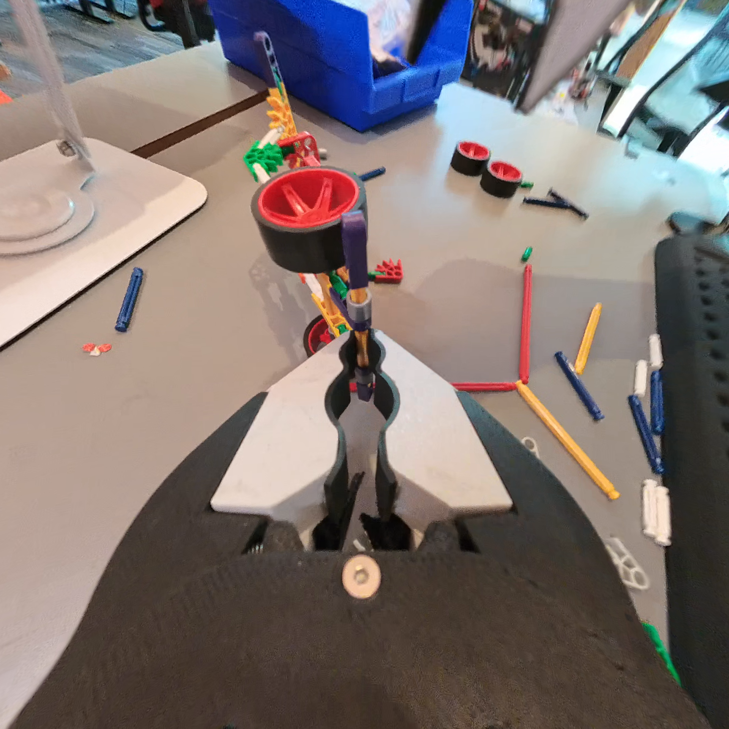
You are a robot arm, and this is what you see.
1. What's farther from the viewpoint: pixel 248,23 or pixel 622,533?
pixel 248,23
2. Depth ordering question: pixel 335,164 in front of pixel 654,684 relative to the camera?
no
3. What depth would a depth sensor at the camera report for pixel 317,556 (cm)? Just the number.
5.2
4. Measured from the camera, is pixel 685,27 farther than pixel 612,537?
yes
